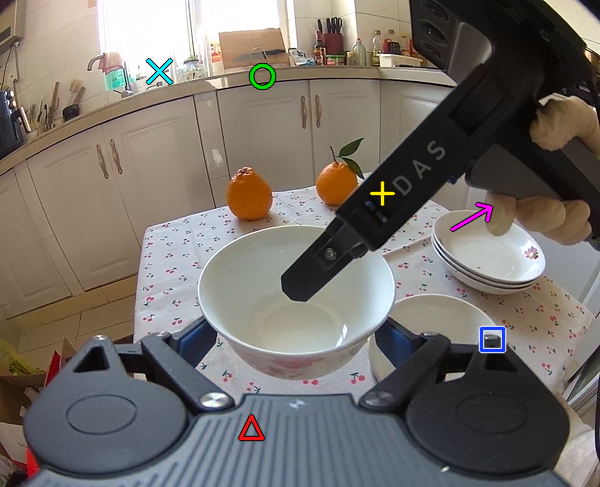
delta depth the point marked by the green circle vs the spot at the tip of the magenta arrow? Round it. Estimated 78 centimetres.
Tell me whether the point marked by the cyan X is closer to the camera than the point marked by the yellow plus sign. No.
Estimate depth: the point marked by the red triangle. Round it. Approximately 5 centimetres.
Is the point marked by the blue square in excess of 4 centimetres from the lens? Yes.
